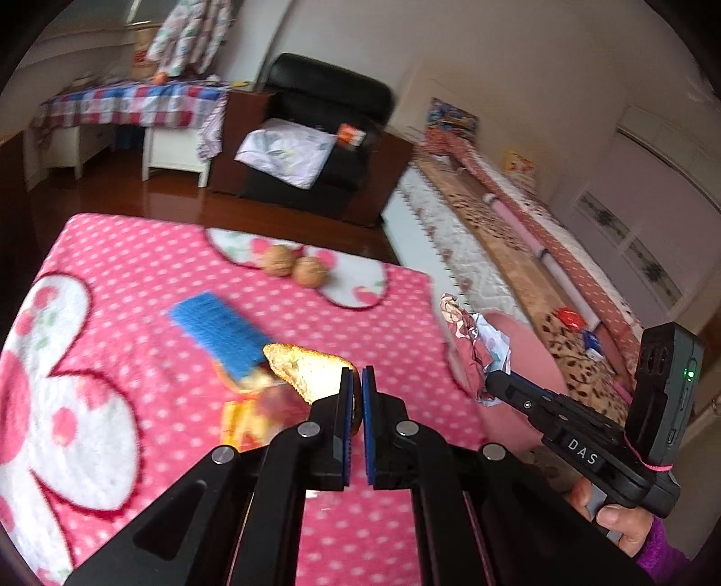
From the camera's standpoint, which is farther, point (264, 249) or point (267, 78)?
point (267, 78)

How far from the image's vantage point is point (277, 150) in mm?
1041

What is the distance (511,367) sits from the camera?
0.435 metres

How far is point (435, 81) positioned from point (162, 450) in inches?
81.36

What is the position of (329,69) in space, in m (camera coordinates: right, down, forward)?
(-0.172, -1.417, 1.214)

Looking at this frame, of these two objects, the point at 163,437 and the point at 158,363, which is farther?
the point at 158,363

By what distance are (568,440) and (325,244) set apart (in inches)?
48.72

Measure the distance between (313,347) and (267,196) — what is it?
1.199m

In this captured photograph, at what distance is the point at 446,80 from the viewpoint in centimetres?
131.6

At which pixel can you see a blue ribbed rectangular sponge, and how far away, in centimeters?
(221,331), 20.5 centimeters

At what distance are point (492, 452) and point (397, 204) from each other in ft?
4.564

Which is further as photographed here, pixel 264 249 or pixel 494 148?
pixel 494 148

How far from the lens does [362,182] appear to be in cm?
126.0

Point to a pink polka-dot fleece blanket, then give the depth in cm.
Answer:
[134,280], 21.0 cm

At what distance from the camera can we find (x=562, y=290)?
2.339 ft

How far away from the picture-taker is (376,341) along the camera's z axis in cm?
29.9

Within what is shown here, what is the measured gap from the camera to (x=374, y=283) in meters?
0.356

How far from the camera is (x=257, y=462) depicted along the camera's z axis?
0.068 metres

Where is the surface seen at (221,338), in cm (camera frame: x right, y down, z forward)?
(-10.9, 2.6, 20.1)
